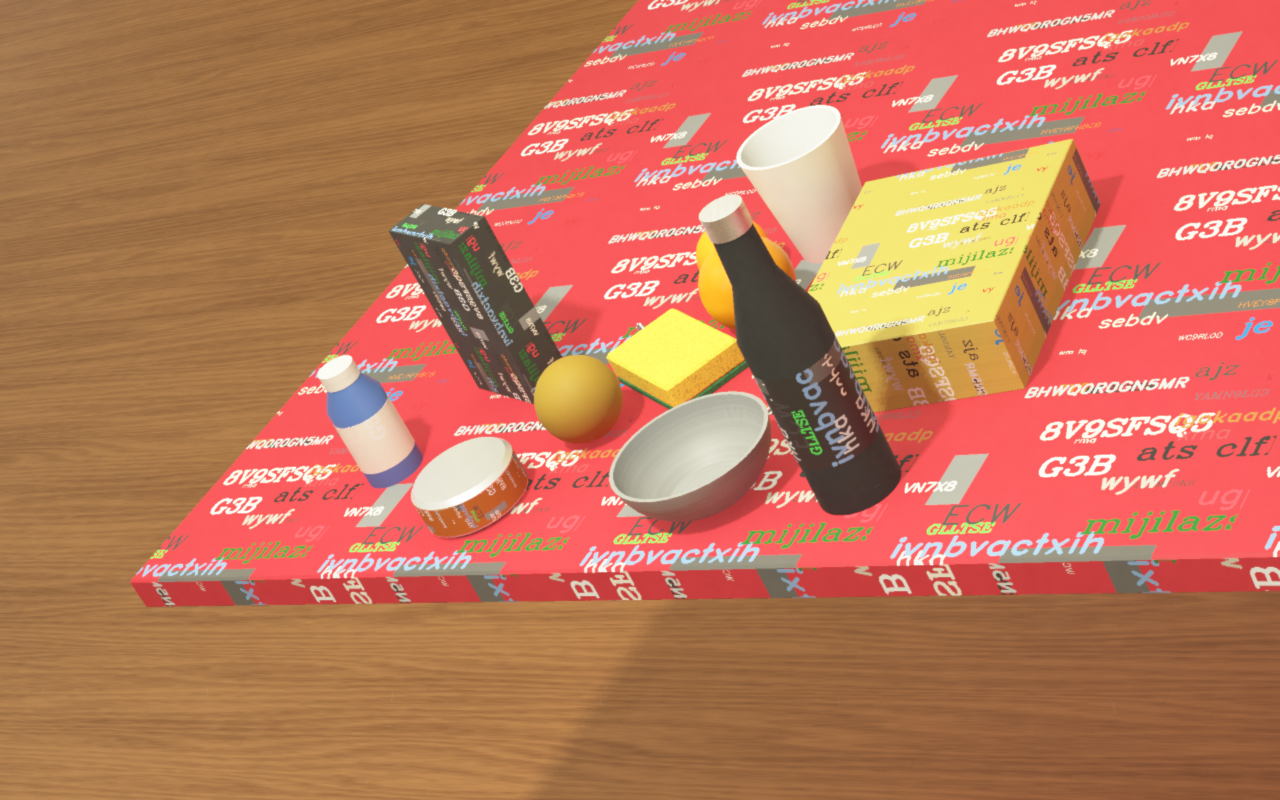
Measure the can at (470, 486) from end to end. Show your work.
True size: about 8.4 cm
Endpoints: (421, 516), (518, 458)
Size in pixels = sqrt((518 - 421)^2 + (516 - 458)^2) = 113 px
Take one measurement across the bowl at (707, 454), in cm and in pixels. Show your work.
True size: about 12.2 cm
Endpoints: (620, 498), (770, 423)
Size in pixels = sqrt((770 - 620)^2 + (498 - 423)^2) = 168 px
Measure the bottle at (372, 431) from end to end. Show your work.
True size: about 10.9 cm
Endpoints: (331, 361), (402, 480)
Size in pixels = sqrt((402 - 331)^2 + (480 - 361)^2) = 139 px
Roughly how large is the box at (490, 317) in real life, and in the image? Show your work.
True size: about 16.9 cm
Endpoints: (426, 205), (533, 393)
Size in pixels = sqrt((533 - 426)^2 + (393 - 205)^2) = 216 px
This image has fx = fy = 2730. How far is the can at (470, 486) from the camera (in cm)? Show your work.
Depth = focal length * true size / size in pixels = 2730 * 8.4 / 113 = 202.9 cm
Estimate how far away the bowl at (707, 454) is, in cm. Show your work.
Depth = focal length * true size / size in pixels = 2730 * 12.2 / 168 = 198.2 cm
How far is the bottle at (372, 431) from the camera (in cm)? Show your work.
Depth = focal length * true size / size in pixels = 2730 * 10.9 / 139 = 214.1 cm
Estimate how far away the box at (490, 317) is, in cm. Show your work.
Depth = focal length * true size / size in pixels = 2730 * 16.9 / 216 = 213.6 cm
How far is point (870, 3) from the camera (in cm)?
250.6
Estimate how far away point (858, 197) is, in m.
2.058
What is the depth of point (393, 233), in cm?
213.8
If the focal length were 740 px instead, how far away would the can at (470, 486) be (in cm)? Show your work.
Depth = focal length * true size / size in pixels = 740 * 8.4 / 113 = 55.0 cm
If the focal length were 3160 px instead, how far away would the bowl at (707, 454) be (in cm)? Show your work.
Depth = focal length * true size / size in pixels = 3160 * 12.2 / 168 = 229.5 cm
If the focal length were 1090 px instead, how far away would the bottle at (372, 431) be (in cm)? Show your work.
Depth = focal length * true size / size in pixels = 1090 * 10.9 / 139 = 85.5 cm
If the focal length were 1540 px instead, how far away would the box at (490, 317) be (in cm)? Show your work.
Depth = focal length * true size / size in pixels = 1540 * 16.9 / 216 = 120.5 cm
